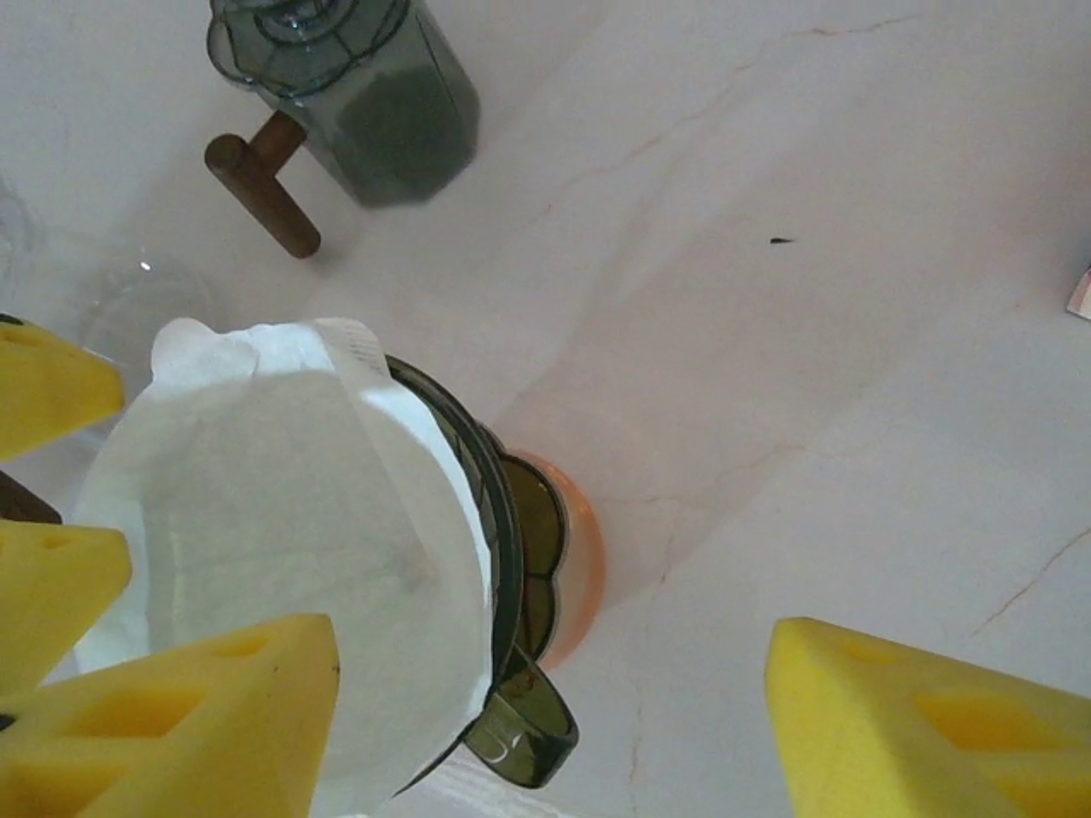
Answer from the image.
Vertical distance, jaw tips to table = 21 centimeters
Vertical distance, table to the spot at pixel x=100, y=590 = 18 centimeters
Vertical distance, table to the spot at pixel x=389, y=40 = 9 centimeters
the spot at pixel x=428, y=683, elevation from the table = 16 centimeters
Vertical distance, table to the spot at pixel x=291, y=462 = 16 centimeters
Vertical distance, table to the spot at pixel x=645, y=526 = 0 centimeters
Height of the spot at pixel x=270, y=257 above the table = 0 centimeters
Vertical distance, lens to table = 30 centimeters
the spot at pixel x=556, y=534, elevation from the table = 9 centimeters
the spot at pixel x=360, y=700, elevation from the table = 16 centimeters
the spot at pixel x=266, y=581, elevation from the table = 16 centimeters
